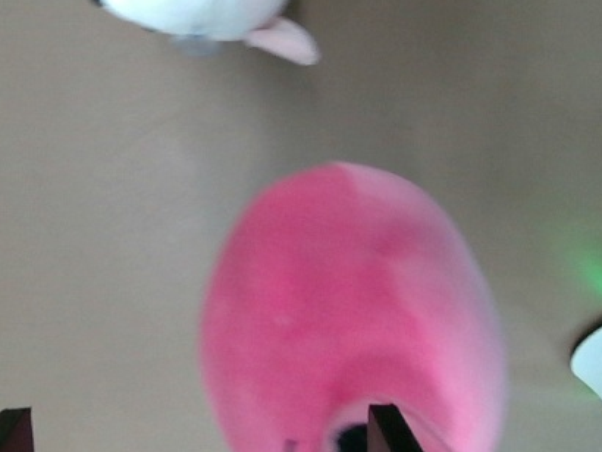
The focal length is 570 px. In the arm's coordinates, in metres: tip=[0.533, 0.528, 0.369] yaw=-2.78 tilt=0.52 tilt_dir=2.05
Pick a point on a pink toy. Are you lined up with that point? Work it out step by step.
Pink toy: at (353, 322)
Spot straight below the gripper: (188, 11)
Gap right in the image ≈ 0.057 m
Gap up in the image ≈ -0.014 m
Image right, in the arm's axes = (cos(yaw), sin(yaw)) = (cos(-2.78), sin(-2.78)) = (-0.935, -0.354)
Image up, in the arm's axes = (-sin(yaw), cos(yaw)) = (0.354, -0.935)
Move = gap right · image right + gap up · image up = 0.057 · (-0.935, -0.354) + (-0.014) · (0.354, -0.935) = (-0.058, -0.007) m
Goal = tip + move = (0.533, 0.528) + (-0.058, -0.007) = (0.475, 0.521) m
Length of the move = √((-0.058)² + (-0.007)²) = 0.058 m
Lined up (within 0.02 m)? 0.058 ≥ 0.02, so no
